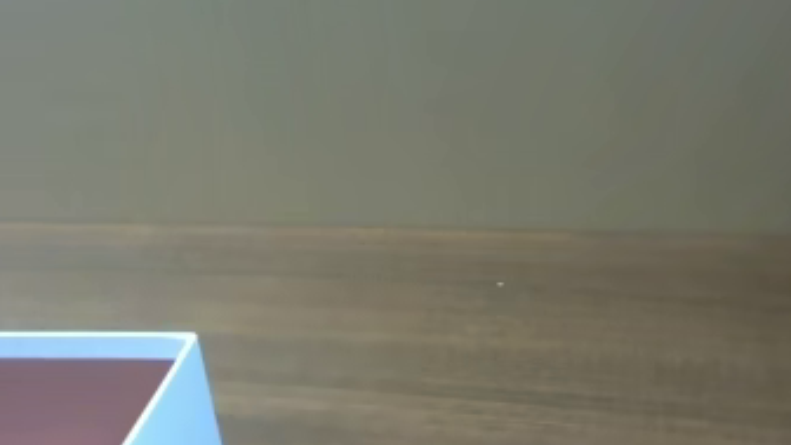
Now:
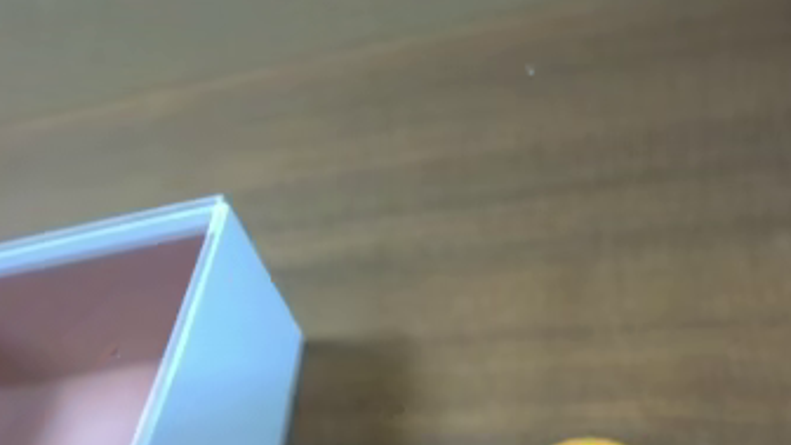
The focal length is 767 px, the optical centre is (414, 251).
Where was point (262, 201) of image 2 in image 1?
[221, 346]
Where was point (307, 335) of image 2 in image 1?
out of view
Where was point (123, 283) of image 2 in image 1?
[68, 394]
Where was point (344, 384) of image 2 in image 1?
out of view
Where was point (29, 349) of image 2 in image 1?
out of view
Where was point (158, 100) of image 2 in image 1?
[141, 231]
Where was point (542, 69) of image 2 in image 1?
[513, 283]
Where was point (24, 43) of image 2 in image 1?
[29, 150]
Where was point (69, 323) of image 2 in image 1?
out of view
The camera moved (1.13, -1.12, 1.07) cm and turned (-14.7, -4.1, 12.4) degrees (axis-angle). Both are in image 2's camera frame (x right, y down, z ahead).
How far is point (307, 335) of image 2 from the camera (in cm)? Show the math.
In image 1: out of view, so can't triangulate
Depth by eye ≈ 38.9 cm
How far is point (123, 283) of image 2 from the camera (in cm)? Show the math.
In image 1: (68, 394)
Lens distortion: small
With the camera's turn undone = (68, 394) rotated by (14.7, 4.1, -12.4) degrees = (155, 257)
Disparity in x = 155 - 123 = 32 px
Pixels from centre = 155 - 414 = -259 px
Depth = (focal length × move right - pixels from centre × move ahead) / disparity = (767 × 1.13 - (-259) × 1.07) / 32 = (866.71 - (-277.13)) / 32 = 1143.84 / 32 = 35.7 cm
